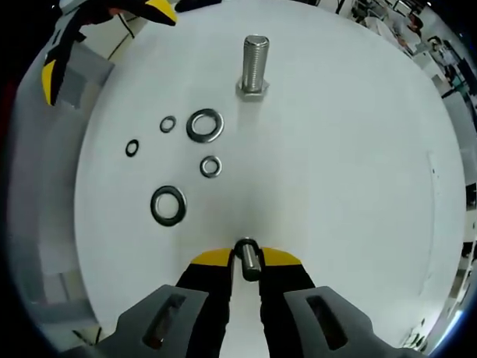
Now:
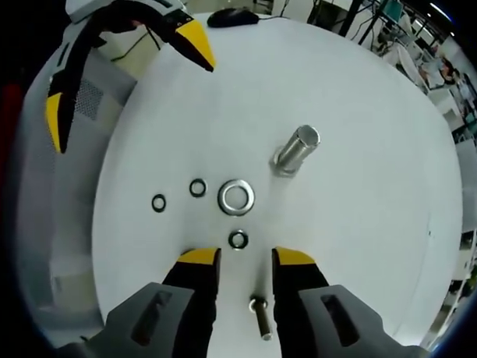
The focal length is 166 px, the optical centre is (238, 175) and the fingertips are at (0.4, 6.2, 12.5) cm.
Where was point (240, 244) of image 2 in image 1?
[212, 171]
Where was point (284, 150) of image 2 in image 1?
[245, 70]
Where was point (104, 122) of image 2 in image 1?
[84, 108]
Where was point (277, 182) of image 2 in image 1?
[246, 107]
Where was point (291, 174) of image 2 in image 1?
[257, 94]
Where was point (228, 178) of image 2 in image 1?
[197, 109]
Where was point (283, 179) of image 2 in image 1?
[251, 104]
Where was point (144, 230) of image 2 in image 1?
[119, 178]
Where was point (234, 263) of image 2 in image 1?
[207, 194]
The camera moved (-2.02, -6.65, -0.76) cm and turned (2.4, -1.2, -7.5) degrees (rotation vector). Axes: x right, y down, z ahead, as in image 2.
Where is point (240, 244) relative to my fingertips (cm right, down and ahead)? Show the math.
In image 1: (212, 171)
Lens distortion: small
Corrected for the turn = (212, 171) rotated by (-2.4, 1.2, 7.5) degrees = (216, 175)
Parallax in y = 175 - 244 = -69 px
Pixels from centre = 175 - 175 = 0 px
Depth = (focal length × move down - pixels from centre × move ahead) / parallax = (166 × (-6.65) - 0 × (-0.76)) / (-69) = (-1103.9 - 0) / (-69) = -1103.9 / (-69) = 16.0 cm
Right of the camera ≈ 0.2 cm
Down from the camera ≈ 7.1 cm
Offset = (right, down, depth) - fingertips = (0.2, 7.1, 16.0) - (0.4, 6.2, 12.5) = (-0.2, 0.9, 3.5) cm
Between the fingers? no
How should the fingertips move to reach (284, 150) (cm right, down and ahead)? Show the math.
In image 1: (245, 70)
Lens distortion: too large to triangulate
Estimated depth ≈ 13.8 cm
Right of the camera ≈ 4.0 cm
Down from the camera ≈ -2.1 cm
Offset = (right, down, depth) - fingertips = (4.0, -2.1, 13.8) - (0.4, 6.2, 12.5) = (3.6, -8.3, 1.3) cm
Between the fingers? no
